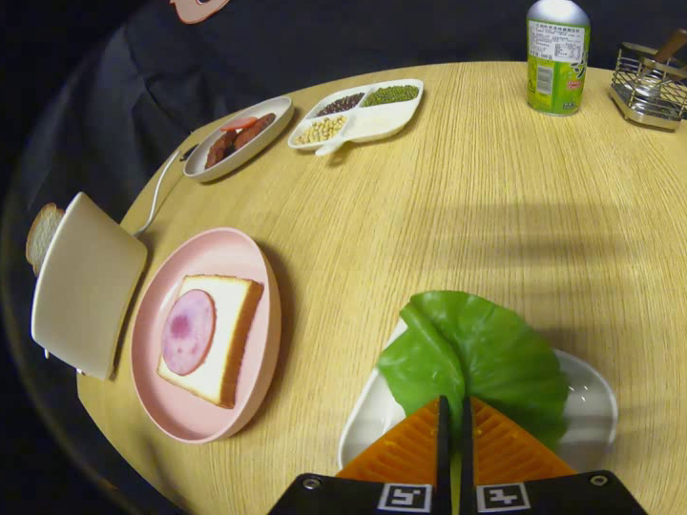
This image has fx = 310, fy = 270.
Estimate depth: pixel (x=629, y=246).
about 14.6 centimetres
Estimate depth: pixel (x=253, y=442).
about 19.4 centimetres
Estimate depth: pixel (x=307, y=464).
about 16.8 centimetres
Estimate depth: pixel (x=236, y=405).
about 20.5 centimetres
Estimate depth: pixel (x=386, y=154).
about 29.7 centimetres
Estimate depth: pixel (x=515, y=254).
about 18.5 centimetres
